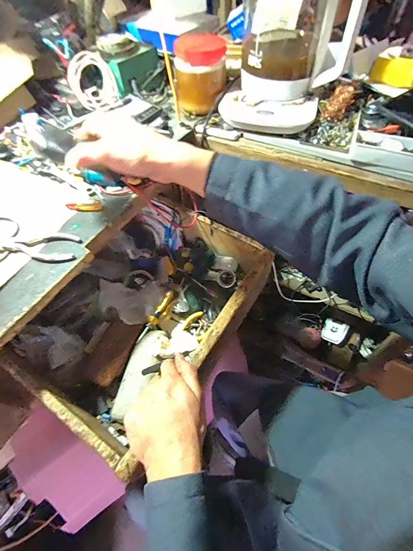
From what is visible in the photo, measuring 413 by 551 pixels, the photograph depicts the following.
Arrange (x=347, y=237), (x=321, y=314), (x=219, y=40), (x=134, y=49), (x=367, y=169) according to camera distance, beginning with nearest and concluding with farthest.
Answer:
(x=347, y=237)
(x=367, y=169)
(x=219, y=40)
(x=134, y=49)
(x=321, y=314)

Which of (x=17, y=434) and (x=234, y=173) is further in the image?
(x=17, y=434)

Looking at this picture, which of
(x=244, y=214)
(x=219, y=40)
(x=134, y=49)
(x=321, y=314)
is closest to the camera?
(x=244, y=214)

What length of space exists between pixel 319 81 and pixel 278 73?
0.242ft

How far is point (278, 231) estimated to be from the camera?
0.337m

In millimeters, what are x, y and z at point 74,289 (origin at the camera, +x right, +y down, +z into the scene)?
(-232, 25, 492)

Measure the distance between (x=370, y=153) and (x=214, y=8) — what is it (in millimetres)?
789

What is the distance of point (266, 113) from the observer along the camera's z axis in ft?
1.568

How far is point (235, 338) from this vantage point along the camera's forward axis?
0.931 metres

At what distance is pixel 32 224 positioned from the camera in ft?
1.416

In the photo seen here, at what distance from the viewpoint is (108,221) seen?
17.07 inches

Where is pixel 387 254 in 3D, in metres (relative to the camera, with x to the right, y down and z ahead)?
(0.177, -0.021, 0.275)

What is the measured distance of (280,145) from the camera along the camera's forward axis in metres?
0.485

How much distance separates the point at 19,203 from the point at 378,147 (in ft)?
1.864

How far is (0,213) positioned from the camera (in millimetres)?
451

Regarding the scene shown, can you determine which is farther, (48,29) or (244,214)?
(48,29)

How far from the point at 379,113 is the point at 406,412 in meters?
0.444

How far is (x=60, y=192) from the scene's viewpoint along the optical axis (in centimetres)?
47.0

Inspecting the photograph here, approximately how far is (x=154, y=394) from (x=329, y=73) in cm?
56.7

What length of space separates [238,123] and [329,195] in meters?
0.272

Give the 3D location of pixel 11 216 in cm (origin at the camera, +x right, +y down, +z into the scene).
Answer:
(-31.2, -9.4, 44.9)

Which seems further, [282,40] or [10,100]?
[10,100]

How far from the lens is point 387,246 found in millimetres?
279
